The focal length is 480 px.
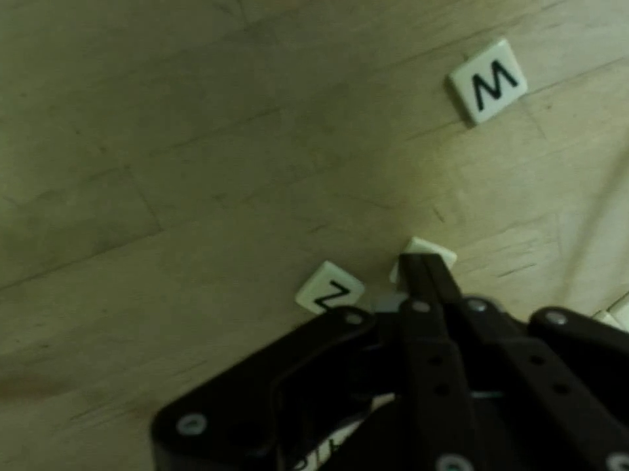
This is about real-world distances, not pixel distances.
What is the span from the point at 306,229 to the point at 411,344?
0.226ft

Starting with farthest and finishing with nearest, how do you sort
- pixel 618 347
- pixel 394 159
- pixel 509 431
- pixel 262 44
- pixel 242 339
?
1. pixel 242 339
2. pixel 394 159
3. pixel 262 44
4. pixel 618 347
5. pixel 509 431

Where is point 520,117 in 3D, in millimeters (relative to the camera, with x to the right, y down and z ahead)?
(67, -38, 153)

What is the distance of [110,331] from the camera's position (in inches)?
6.67

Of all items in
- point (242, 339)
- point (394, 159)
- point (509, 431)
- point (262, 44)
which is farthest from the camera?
point (242, 339)

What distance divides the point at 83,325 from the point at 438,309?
11.9 centimetres

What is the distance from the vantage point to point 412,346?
10.0 cm

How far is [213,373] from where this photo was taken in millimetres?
184

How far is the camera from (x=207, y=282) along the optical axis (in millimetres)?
165

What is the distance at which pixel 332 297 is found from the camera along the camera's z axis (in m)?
0.170

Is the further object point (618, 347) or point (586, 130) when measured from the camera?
point (586, 130)

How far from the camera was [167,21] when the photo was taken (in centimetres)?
12.8

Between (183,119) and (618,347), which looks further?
(183,119)

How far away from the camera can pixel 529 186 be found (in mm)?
165

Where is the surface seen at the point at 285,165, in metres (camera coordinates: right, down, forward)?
(-0.009, -0.022, 0.150)

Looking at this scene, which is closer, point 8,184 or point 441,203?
point 8,184

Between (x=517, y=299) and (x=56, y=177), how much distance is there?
16.8 cm

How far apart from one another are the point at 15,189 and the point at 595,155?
0.185m

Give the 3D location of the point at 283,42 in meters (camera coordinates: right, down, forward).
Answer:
(-0.009, -0.053, 0.134)

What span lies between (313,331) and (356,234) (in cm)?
5.8

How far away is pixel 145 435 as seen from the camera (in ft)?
0.267

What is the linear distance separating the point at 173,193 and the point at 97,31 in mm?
48

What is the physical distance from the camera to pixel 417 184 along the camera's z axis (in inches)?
6.27
